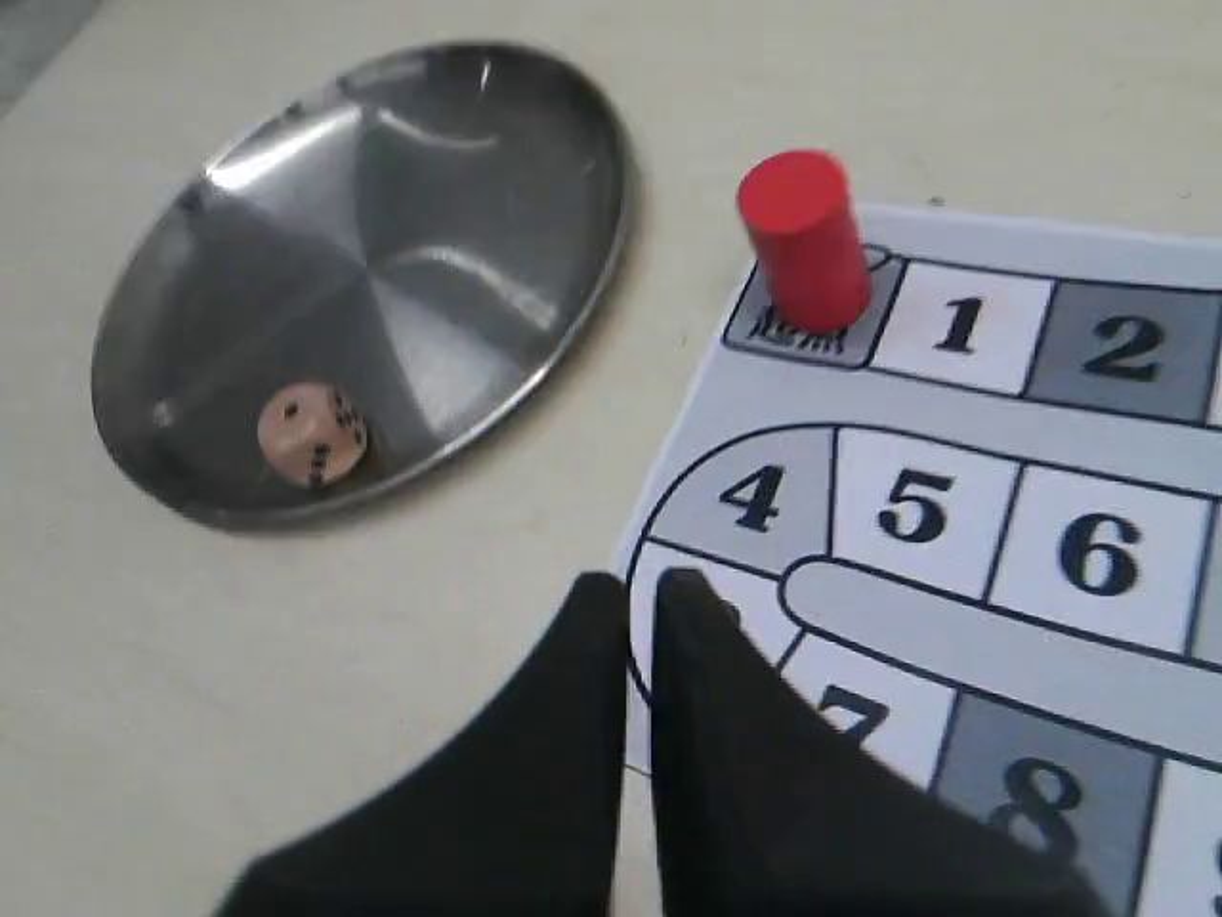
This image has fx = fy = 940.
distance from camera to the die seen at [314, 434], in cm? About 33.2 centimeters from the camera.
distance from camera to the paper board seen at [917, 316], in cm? About 32.5 centimeters from the camera.
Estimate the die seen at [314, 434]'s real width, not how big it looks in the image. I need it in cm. 3.8 centimeters
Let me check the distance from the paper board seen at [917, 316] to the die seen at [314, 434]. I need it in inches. About 8.4 inches, straight-line.
